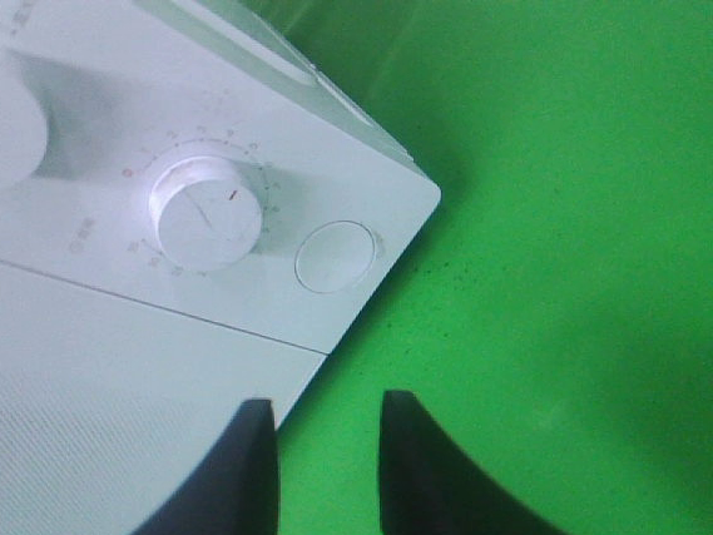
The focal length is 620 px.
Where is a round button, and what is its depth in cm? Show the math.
Location: (335, 256)
Endpoints: (297, 275), (372, 238)
Apparent span = √((372 − 297)² + (275 − 238)²) = 84 px
Physical span ≈ 3.4 cm
Depth = focal length × physical span ÷ apparent span = 620 × 3.4 ÷ 84 = 25.1 cm
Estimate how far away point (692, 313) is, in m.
0.180
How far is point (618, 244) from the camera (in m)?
0.205
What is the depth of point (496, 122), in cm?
26.6
